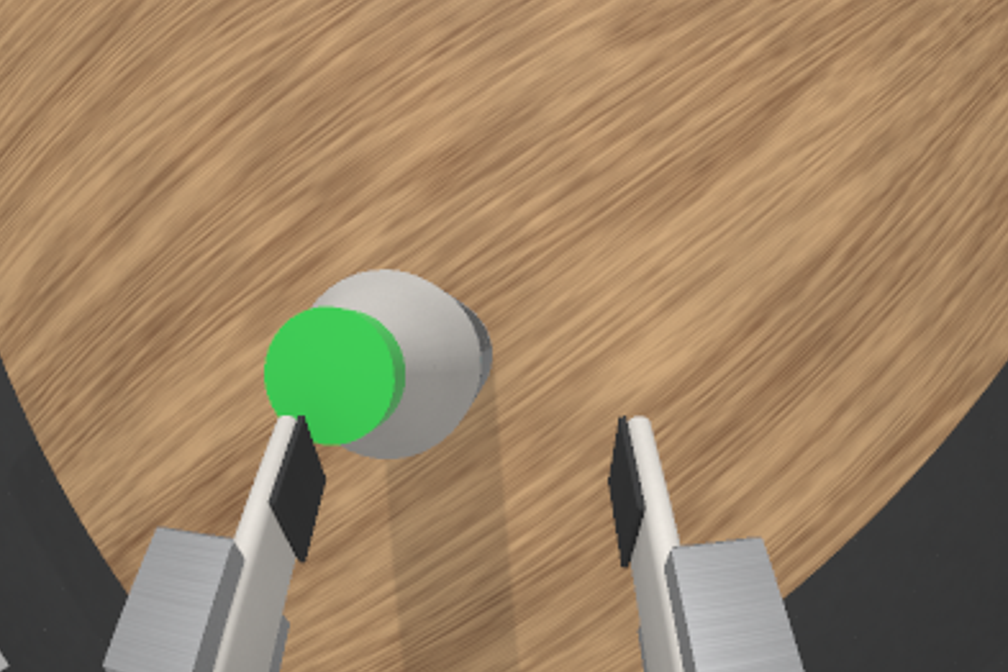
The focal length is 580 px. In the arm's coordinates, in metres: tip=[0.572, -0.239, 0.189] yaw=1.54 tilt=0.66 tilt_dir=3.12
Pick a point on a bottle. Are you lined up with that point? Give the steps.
Bottle: pixel (365, 373)
Spot straight below the gripper: (492, 384)
Error right in the picture ≈ -0.021 m
Error up in the picture ≈ 0.016 m
Picture right, in the arm's axes = (cos(yaw), sin(yaw)) = (cos(1.54), sin(1.54)) = (0.031, 1.000)
Picture up, in the arm's axes = (-sin(yaw), cos(yaw)) = (-1.000, 0.031)
Move = error right · picture right + error up · picture up = -0.021 · (0.031, 1.000) + 0.016 · (-1.000, 0.031) = (-0.017, -0.021) m
Target = tip + move = (0.572, -0.239) + (-0.017, -0.021) = (0.555, -0.260) m
Length of the move = √((-0.017)² + (-0.021)²) = 0.027 m
Lined up (within 0.02 m)? 0.027 ≥ 0.02, so no
